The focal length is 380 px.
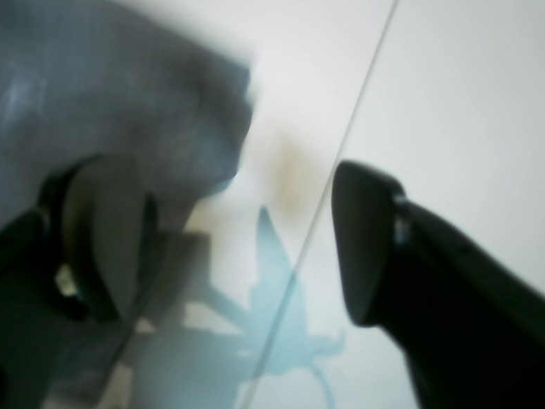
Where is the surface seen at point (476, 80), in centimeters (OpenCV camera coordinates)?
(11.6, -7.1, 23.5)

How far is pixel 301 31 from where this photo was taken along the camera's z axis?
0.219m

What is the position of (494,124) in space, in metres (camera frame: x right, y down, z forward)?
(0.128, -0.046, 0.239)

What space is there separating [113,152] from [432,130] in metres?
0.183

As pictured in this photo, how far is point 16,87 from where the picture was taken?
0.646ft

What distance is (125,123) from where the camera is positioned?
0.680 ft

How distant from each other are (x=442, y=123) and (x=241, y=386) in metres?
0.196

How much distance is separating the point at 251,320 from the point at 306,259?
0.160ft

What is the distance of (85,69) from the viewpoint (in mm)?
202

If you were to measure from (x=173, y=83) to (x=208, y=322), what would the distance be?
0.454 ft

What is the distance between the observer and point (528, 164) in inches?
9.58

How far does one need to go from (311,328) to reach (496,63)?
18.8 cm

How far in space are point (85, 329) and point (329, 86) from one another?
0.651 ft

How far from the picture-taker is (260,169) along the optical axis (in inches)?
8.66

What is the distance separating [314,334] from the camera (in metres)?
0.232

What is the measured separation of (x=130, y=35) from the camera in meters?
0.205

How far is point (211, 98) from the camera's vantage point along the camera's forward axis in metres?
0.214

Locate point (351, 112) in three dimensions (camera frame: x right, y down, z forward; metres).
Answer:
(0.044, -0.052, 0.226)
